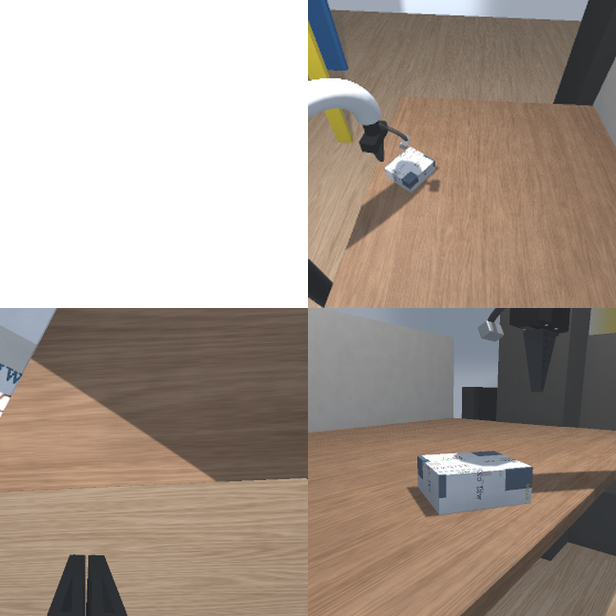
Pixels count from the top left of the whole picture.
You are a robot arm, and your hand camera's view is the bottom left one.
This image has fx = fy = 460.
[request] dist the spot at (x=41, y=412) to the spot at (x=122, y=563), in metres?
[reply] It's about 1.183 metres.
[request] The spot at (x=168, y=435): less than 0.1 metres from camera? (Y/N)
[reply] N.
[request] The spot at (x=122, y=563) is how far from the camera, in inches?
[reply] Depth: 56.4 inches.
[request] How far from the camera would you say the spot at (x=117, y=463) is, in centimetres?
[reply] About 32.8 centimetres.
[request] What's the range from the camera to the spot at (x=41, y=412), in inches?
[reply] The spot at (x=41, y=412) sits about 11.8 inches away.
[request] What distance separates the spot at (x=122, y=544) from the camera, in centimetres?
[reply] Estimated at 139.5 centimetres.
